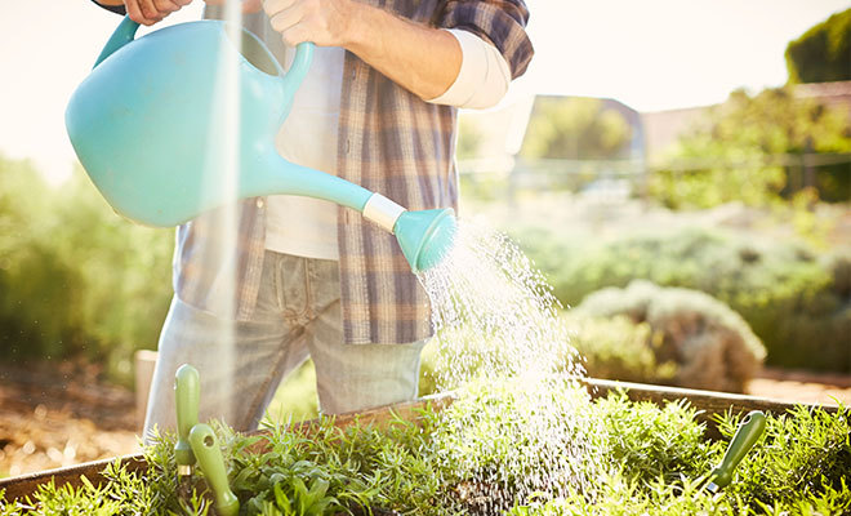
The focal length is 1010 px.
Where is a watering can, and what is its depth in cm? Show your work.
Pixel: (182, 133)
Endpoints: (81, 83), (453, 234)
Size in the image = √((453 - 81)² + (234 - 83)²) = 401 px
Physical size ≈ 52.7 cm
Distance = focal length × physical size / size in the image = 1010 × 52.7 / 401 = 132.7 cm
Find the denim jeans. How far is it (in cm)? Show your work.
Pixel: (276, 351)
Endpoints: (157, 361), (423, 343)
Size in the image = √((423 - 157)² + (361 - 343)²) = 267 px
Physical size ≈ 46.5 cm
Distance = focal length × physical size / size in the image = 1010 × 46.5 / 267 = 175.9 cm
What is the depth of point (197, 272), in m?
1.733
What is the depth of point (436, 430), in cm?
164.8
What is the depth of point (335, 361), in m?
1.762
